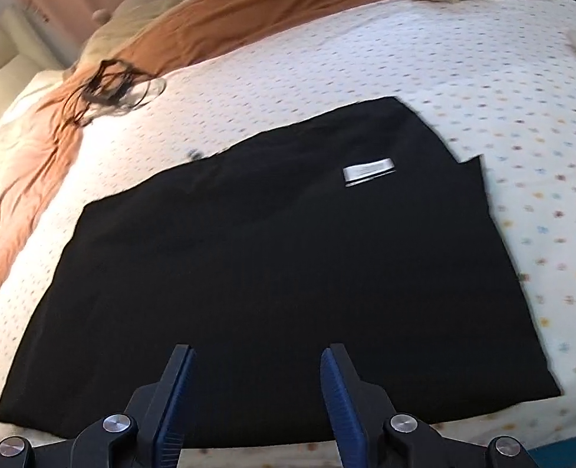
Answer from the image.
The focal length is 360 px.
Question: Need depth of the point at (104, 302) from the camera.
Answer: Approximately 34.4 centimeters.

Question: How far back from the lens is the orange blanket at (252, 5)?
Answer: 78.5 centimeters.

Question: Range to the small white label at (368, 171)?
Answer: The small white label at (368, 171) sits about 32.8 centimeters away.

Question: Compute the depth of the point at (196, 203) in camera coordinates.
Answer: Maybe 38.6 centimeters.

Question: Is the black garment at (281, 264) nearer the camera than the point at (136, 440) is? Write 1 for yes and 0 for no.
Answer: 0

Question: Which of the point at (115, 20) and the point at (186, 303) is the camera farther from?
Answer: Probably the point at (115, 20).

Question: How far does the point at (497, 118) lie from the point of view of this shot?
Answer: Its depth is about 33.2 centimeters.

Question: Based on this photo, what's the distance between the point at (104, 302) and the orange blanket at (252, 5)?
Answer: ~79.3 centimeters

